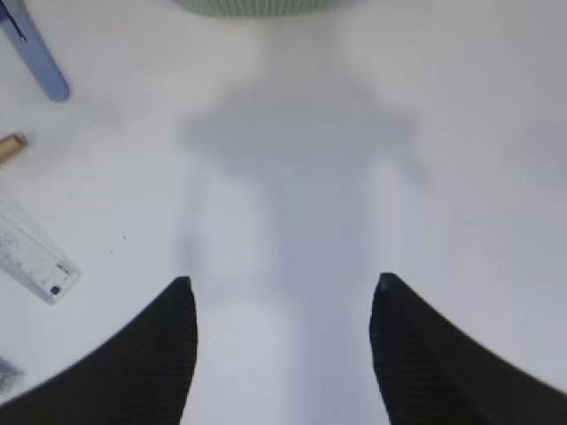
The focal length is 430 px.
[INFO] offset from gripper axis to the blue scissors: left by 183 mm / up by 57 mm
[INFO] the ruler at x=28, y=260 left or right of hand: left
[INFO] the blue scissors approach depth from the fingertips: 238 mm
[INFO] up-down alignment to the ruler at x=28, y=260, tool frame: down by 94 mm
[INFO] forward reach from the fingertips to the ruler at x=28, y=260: 164 mm
